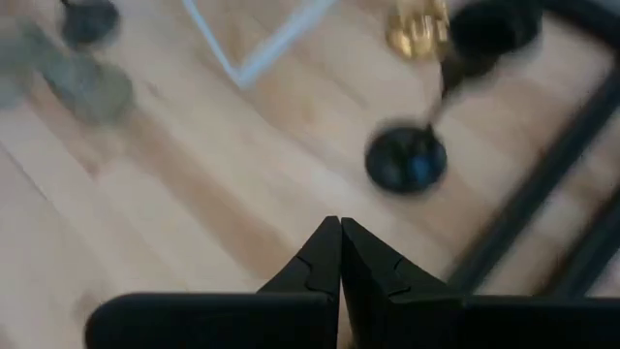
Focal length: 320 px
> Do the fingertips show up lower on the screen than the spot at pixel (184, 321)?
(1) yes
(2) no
2
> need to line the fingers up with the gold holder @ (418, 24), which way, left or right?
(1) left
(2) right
2
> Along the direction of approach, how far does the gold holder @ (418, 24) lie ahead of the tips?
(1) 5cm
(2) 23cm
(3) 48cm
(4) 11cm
2
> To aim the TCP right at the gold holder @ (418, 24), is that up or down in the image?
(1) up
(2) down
1
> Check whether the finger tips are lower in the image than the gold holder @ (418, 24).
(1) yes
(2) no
1
